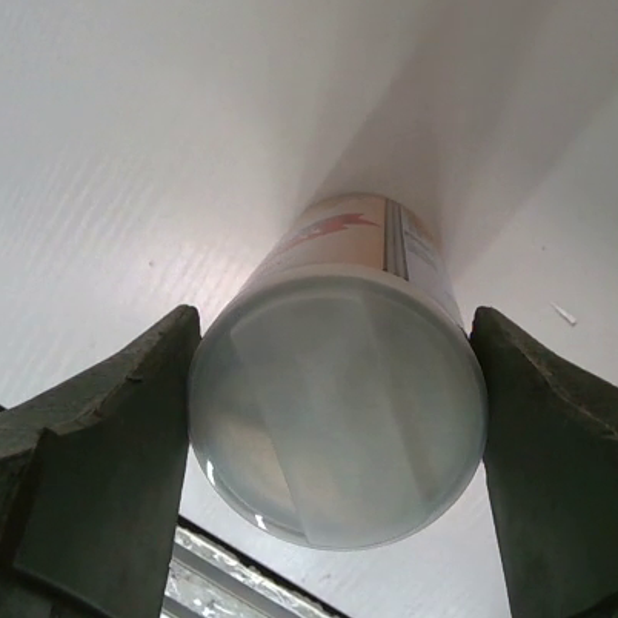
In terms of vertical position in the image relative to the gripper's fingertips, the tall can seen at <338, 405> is further down.
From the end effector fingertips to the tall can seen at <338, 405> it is 0.030 metres.
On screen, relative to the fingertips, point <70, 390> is lower.
